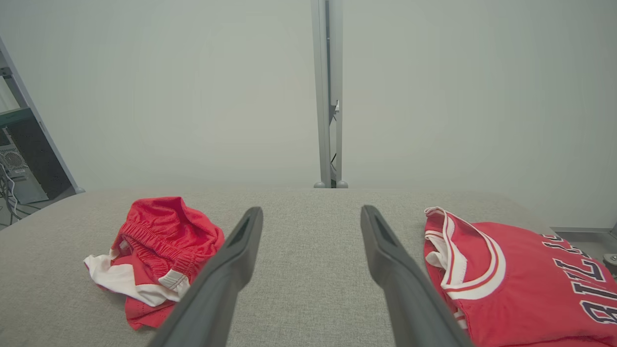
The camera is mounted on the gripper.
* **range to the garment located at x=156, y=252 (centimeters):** 26.9
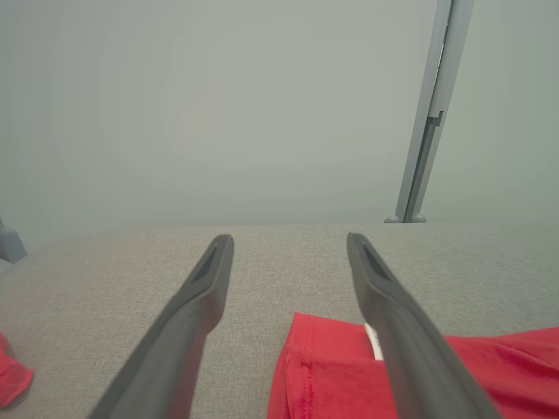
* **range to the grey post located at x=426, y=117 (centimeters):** 63.5
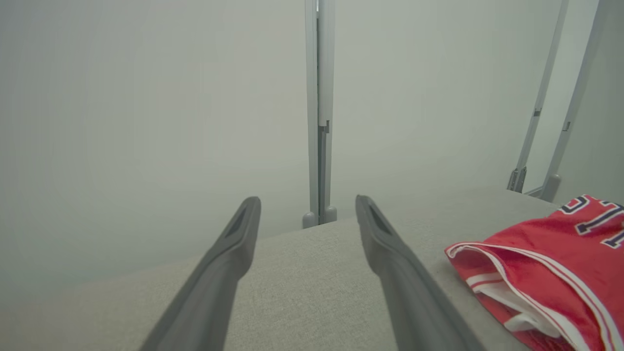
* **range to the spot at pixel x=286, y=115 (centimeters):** 58.5
